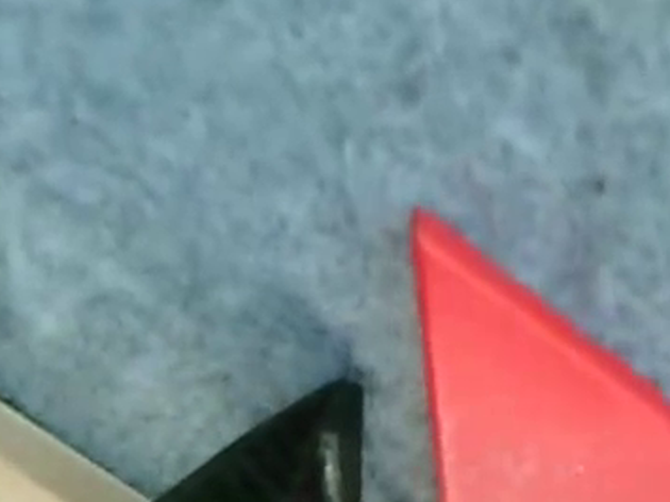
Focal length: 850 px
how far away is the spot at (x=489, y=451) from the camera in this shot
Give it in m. Around 0.104 meters.
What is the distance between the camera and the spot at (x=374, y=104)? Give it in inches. Around 3.7 inches.
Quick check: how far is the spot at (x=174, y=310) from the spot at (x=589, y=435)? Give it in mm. Around 54 millimeters.
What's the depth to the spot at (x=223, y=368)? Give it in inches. Around 4.5 inches.
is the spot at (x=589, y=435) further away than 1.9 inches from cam Yes.
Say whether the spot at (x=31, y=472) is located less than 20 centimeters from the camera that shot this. Yes.
